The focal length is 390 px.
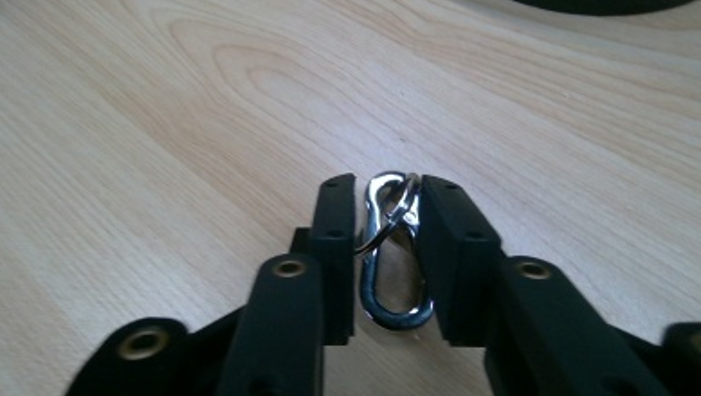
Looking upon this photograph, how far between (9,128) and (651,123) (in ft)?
0.797

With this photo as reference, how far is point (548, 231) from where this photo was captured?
0.393 ft

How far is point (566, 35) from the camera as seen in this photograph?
0.152 m

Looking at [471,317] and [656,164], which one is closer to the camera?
[471,317]

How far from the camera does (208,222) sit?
132 mm

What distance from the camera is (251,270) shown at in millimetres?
123

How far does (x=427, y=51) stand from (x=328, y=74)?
1.60 inches

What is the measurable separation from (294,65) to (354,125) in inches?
1.54

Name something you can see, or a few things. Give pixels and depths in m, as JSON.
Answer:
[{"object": "metal clasp", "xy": [391, 252], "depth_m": 0.103}]

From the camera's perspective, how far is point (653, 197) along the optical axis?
121 millimetres

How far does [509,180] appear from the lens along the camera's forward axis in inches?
5.04

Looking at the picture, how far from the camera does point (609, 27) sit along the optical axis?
5.97 inches

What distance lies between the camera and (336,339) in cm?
7.9

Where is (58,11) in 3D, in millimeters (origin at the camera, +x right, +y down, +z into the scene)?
(-141, -90, 188)

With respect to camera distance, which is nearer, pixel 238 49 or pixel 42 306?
pixel 42 306

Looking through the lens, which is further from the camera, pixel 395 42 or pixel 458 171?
pixel 395 42

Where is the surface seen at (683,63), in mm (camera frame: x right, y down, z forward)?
(122, -49, 141)

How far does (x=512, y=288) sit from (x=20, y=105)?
0.200 meters
